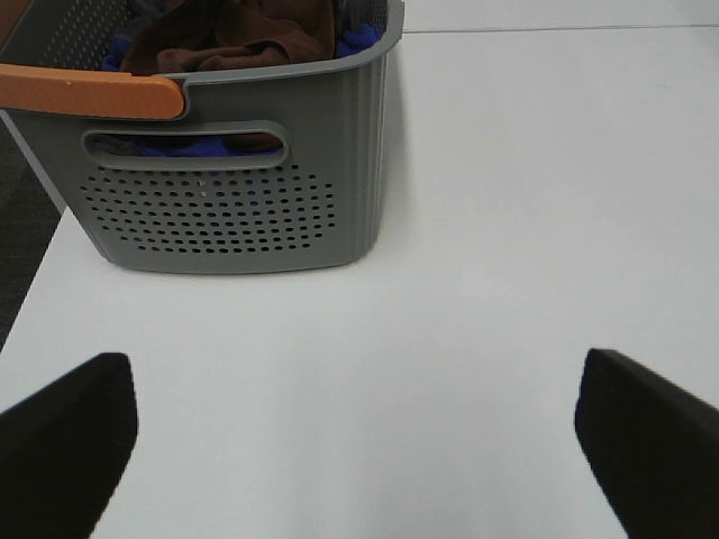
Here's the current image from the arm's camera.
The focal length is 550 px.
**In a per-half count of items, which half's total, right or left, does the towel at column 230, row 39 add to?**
left

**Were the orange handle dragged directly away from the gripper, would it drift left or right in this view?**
left

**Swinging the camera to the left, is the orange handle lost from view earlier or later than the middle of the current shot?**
later

